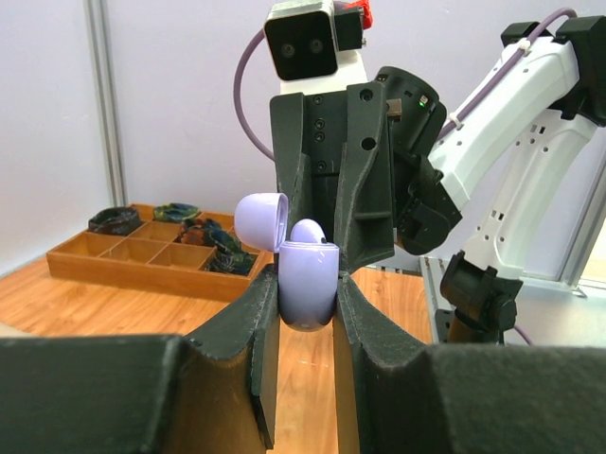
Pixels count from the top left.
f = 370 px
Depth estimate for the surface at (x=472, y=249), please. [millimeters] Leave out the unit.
460
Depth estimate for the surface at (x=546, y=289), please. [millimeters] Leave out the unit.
727
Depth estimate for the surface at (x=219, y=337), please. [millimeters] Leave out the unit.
79
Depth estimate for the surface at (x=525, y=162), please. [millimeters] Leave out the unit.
412
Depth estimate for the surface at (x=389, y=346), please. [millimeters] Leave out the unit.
74
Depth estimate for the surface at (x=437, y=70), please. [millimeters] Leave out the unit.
679
